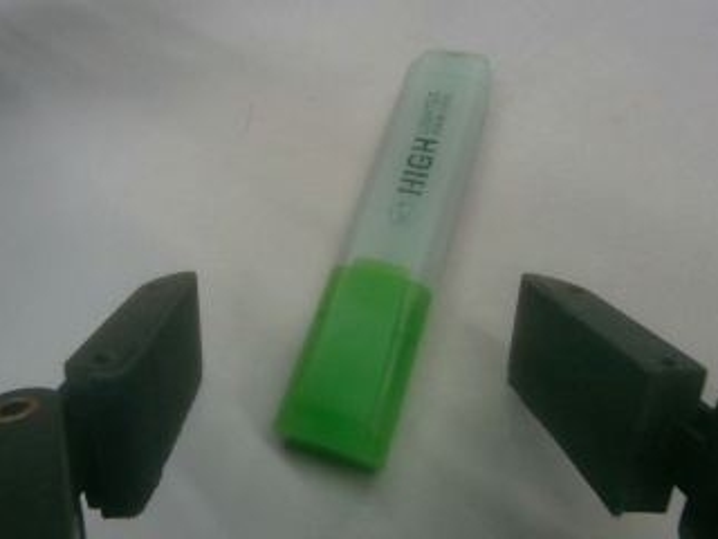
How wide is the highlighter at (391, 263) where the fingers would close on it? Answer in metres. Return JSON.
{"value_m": 0.024}
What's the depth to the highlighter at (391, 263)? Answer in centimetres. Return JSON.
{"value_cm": 11.2}
